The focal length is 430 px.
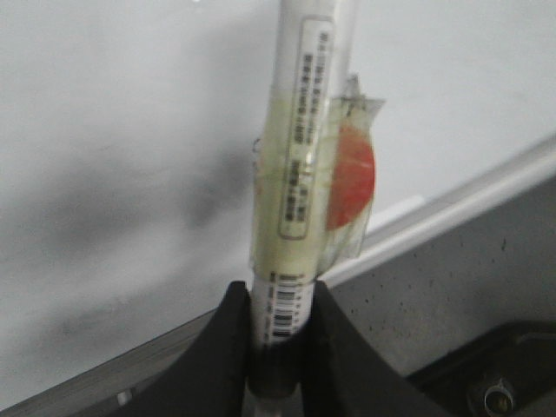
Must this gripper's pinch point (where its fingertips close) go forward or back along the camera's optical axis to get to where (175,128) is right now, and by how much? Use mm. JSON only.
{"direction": "forward", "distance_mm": 37}

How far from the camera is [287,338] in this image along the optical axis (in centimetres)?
9.4

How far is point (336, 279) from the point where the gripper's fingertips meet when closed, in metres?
0.10

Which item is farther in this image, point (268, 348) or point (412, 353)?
point (412, 353)

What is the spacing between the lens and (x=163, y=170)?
15.9 cm

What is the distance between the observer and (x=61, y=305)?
0.18 metres

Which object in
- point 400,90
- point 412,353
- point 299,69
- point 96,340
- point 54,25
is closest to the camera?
point 299,69

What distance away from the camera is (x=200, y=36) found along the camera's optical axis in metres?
0.14

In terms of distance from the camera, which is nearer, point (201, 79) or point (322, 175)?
point (322, 175)

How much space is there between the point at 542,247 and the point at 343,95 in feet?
3.60

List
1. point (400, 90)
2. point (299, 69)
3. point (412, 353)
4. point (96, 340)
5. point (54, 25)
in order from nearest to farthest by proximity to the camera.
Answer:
point (299, 69), point (54, 25), point (400, 90), point (96, 340), point (412, 353)

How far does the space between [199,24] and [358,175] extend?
0.08 meters

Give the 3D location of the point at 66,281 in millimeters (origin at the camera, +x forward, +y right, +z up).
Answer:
(172, -85, -36)

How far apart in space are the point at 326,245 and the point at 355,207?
0.01 meters

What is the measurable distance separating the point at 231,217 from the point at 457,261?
0.95 metres

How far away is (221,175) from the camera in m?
0.17

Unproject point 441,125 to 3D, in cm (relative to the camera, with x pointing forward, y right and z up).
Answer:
(18.6, 7.1, 2.8)

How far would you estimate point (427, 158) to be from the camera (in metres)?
0.19

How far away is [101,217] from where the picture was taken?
16.1cm

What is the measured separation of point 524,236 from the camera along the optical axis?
1.00 meters

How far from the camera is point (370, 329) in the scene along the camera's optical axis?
99.0cm

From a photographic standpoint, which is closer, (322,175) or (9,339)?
(322,175)

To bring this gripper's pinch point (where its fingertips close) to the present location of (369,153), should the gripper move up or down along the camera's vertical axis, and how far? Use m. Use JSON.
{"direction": "up", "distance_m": 0.042}

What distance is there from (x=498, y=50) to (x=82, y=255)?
0.606ft

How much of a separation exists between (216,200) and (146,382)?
103mm

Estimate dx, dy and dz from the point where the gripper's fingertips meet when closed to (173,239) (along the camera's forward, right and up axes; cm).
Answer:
(6.0, -4.3, 1.3)

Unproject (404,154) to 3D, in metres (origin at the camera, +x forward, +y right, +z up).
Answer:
(0.189, 0.055, 0.016)
